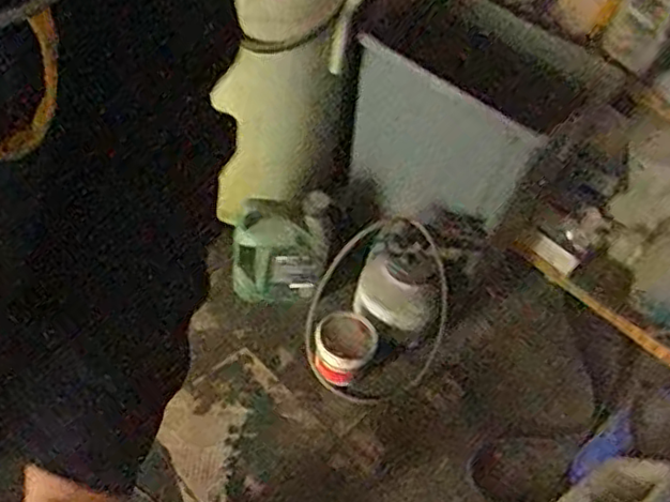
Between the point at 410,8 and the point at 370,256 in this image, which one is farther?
the point at 370,256

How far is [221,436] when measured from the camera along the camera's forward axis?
1.405 metres

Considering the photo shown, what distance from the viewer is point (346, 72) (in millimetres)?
1458

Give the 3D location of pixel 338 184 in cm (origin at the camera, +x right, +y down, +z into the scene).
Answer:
(0.6, -14.7, 157.0)

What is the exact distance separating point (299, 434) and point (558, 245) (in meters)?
0.772

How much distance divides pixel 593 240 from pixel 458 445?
0.595 metres

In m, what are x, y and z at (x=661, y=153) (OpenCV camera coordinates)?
(0.662, -0.194, 1.491)

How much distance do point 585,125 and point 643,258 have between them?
0.338 m

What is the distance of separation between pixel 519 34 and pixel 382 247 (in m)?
0.549

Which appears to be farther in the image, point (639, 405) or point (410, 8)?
point (639, 405)

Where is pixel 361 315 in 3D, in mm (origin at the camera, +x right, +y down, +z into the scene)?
(57, 144, 1537)

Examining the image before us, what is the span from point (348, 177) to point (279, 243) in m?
0.223

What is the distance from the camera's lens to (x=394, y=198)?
171.1cm

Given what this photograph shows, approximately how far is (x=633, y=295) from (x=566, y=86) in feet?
1.587

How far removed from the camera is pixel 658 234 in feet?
5.313

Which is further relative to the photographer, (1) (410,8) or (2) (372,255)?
(2) (372,255)

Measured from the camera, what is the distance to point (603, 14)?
4.454ft

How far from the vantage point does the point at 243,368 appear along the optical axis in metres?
1.512

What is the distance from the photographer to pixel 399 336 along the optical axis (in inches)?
59.66

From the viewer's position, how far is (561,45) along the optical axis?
1.507 metres

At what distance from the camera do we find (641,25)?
1.234 metres
